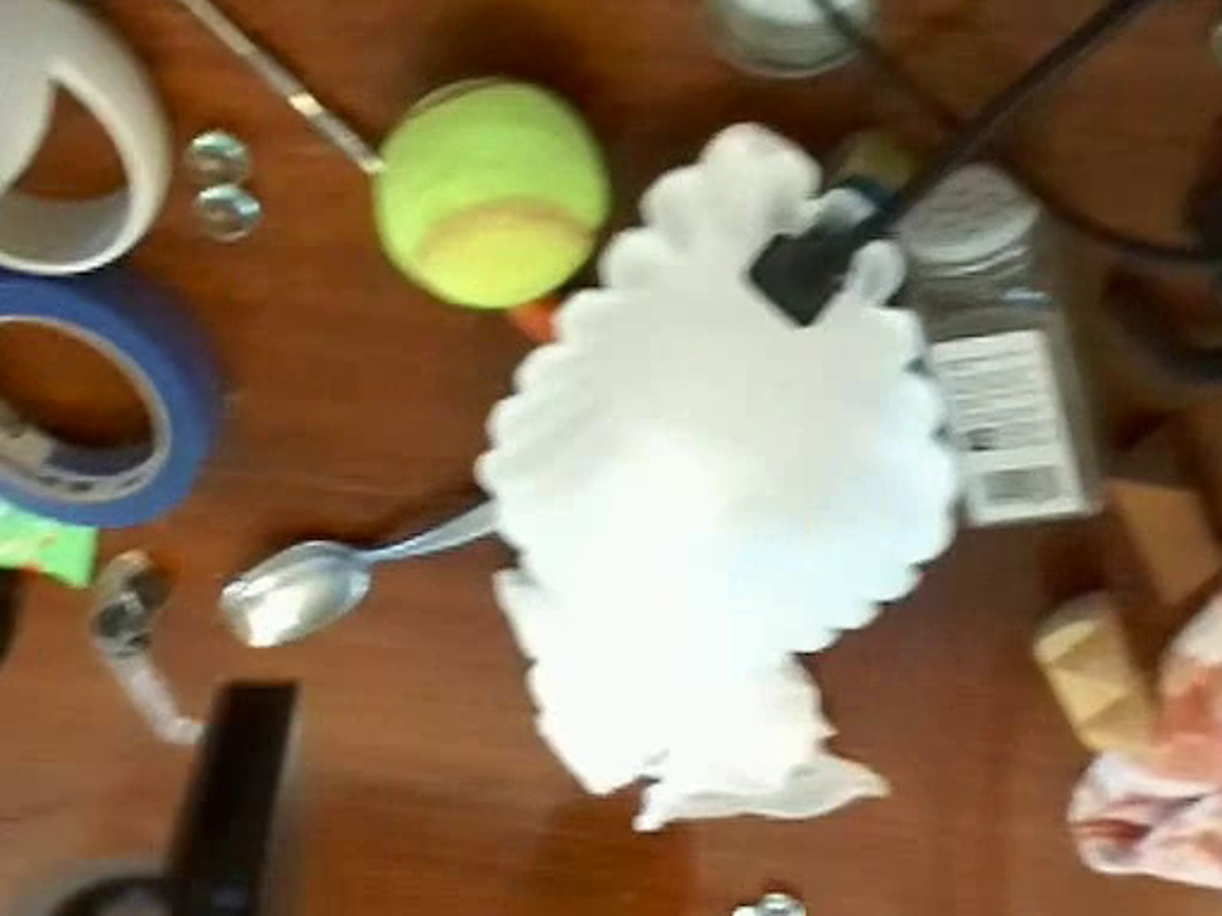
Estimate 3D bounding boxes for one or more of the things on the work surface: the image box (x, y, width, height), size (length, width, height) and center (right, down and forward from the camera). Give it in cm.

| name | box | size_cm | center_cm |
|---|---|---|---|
| yellow-green tennis ball | [375, 79, 235, 230] | [6.1, 5.0, 5.7] | [-3.1, -8.2, 49.6] |
| white scalloped cloth | [476, 124, 483, 706] | [32.7, 13.8, 6.9] | [3.1, 4.1, 59.9] |

